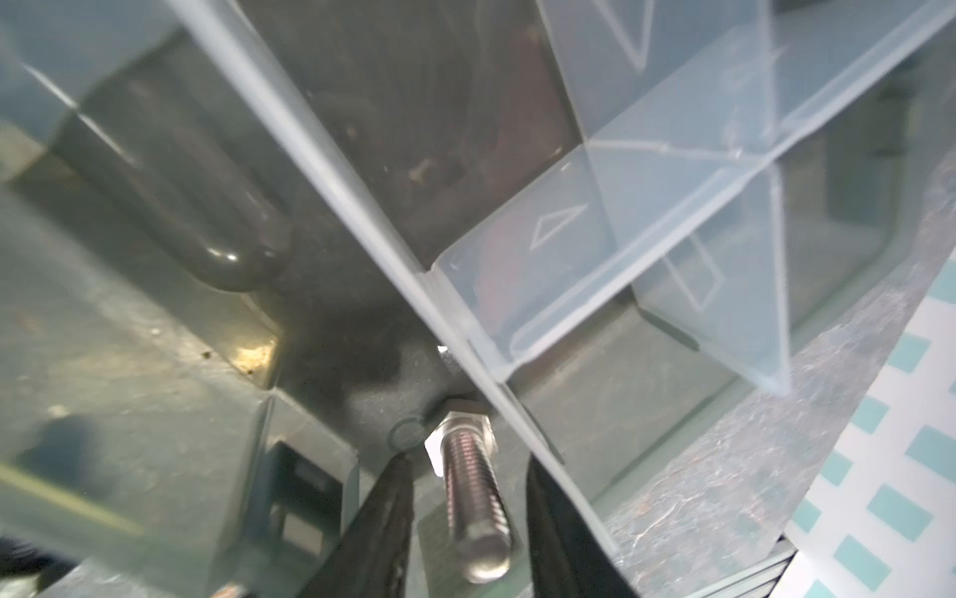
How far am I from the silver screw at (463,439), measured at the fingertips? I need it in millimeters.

Approx. 14 millimeters.

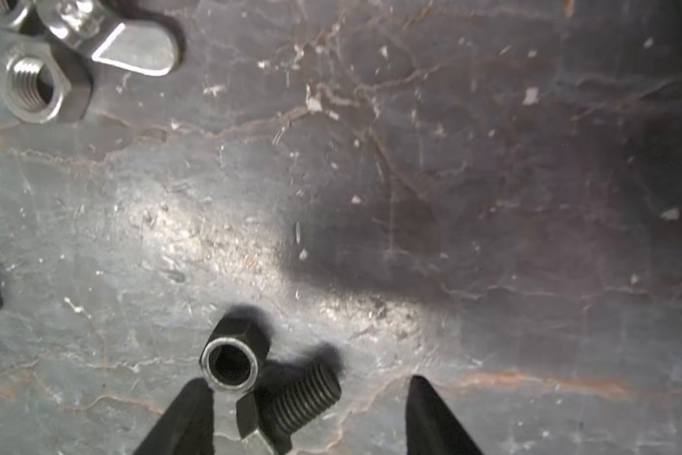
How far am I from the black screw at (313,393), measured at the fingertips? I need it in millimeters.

Approx. 39 millimeters.

